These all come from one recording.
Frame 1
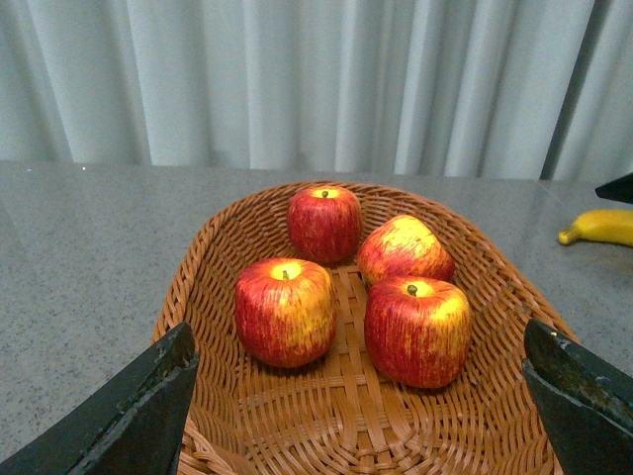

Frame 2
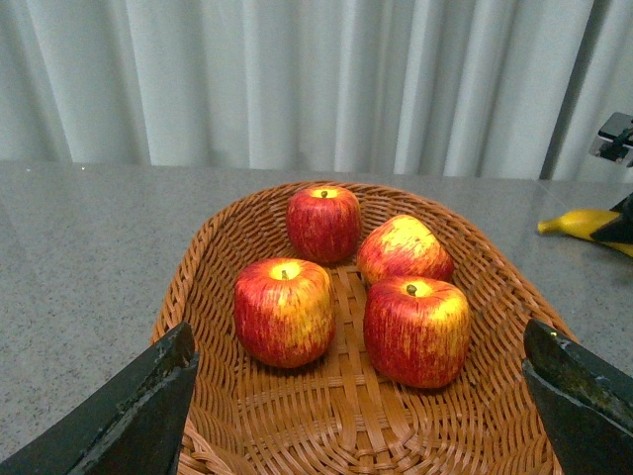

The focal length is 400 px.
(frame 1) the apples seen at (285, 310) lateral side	Left.
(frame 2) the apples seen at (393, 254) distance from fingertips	20 cm.
